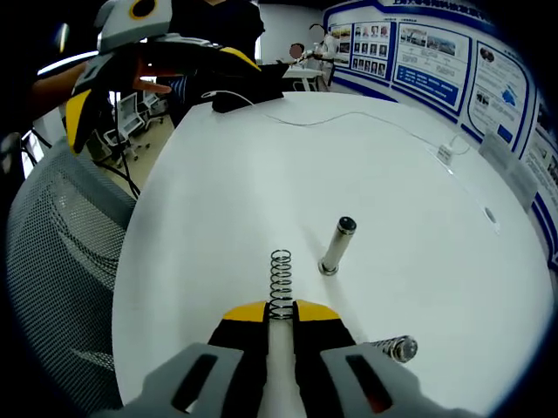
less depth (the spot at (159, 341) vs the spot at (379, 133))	the spot at (159, 341)
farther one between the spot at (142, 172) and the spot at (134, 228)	the spot at (142, 172)
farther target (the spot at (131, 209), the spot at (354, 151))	the spot at (354, 151)
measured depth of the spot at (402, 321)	4 inches
